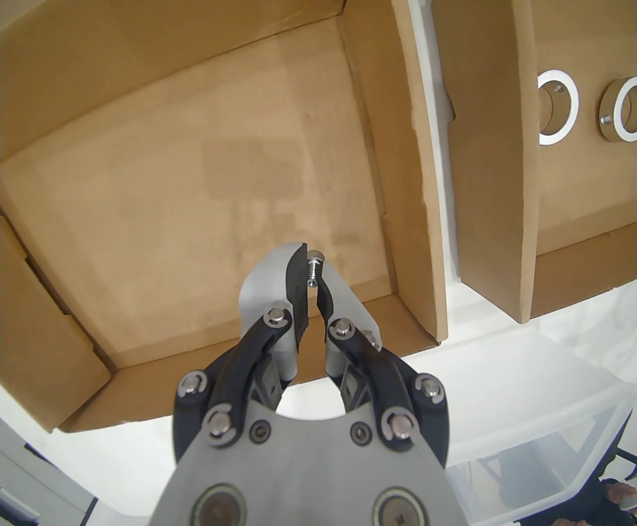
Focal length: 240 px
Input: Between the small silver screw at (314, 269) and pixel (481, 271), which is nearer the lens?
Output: Looks like the small silver screw at (314, 269).
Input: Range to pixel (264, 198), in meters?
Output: 0.177 meters or so.
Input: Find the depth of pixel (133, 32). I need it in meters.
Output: Roughly 0.106 meters.
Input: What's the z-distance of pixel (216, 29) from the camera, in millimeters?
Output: I'd estimate 122 millimeters.
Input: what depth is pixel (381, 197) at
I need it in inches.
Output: I'd say 7.0 inches.
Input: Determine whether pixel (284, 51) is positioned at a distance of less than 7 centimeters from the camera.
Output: No.
